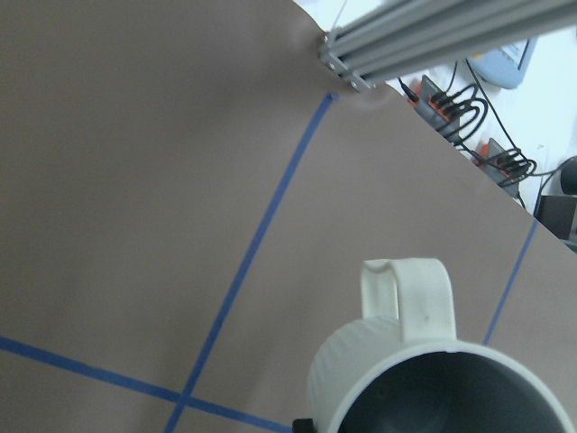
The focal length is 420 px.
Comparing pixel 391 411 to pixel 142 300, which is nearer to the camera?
pixel 391 411

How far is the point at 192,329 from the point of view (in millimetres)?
418

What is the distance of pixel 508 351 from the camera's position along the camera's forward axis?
0.646 m

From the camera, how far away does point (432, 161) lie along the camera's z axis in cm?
53.8

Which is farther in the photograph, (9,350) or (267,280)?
(267,280)

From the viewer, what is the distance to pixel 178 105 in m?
0.391

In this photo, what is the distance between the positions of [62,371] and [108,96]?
24.5 cm

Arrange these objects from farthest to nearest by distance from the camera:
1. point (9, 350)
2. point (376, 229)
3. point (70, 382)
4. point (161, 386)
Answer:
1. point (376, 229)
2. point (161, 386)
3. point (70, 382)
4. point (9, 350)

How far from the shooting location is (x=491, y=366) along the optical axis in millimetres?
161

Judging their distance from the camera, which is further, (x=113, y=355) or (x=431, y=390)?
(x=113, y=355)

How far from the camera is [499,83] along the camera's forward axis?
2.253 ft

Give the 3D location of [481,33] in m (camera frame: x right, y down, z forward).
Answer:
(0.143, -0.137, 0.310)

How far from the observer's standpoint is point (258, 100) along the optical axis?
42.5cm

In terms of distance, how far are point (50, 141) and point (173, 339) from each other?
0.211 meters

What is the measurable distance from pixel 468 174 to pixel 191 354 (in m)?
0.421

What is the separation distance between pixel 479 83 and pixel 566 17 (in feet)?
1.541

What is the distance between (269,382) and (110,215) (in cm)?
24.5

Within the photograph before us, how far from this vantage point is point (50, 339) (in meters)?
0.362

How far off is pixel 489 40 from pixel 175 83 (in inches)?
10.49

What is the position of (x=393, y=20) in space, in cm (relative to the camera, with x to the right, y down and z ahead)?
(8.5, -16.1, 33.9)

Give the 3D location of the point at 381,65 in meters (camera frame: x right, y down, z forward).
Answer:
(0.090, -0.148, 0.405)

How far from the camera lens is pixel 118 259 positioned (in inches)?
15.00

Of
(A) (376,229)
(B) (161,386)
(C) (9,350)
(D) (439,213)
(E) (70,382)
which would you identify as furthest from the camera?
(D) (439,213)
